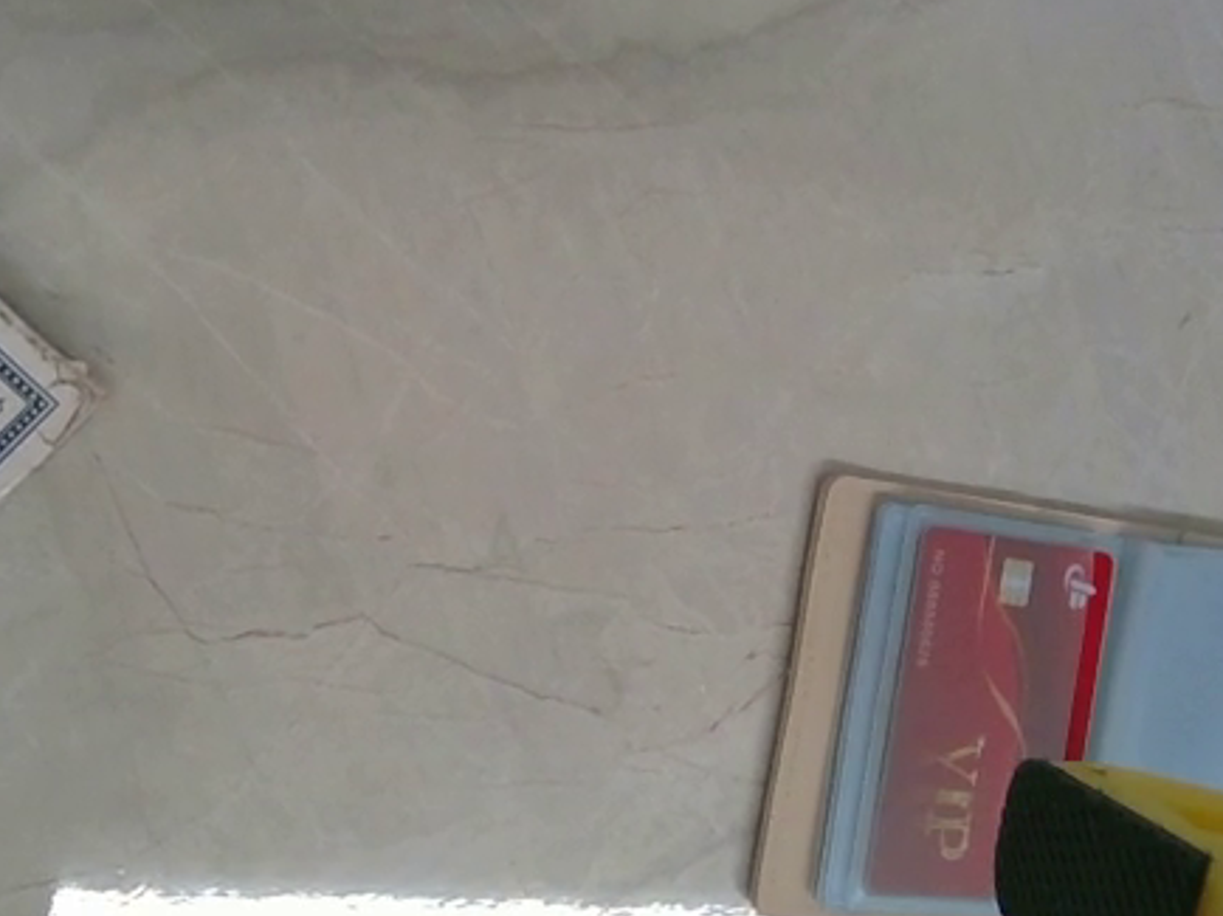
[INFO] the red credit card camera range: 26.1 cm
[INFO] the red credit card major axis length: 8.5 cm
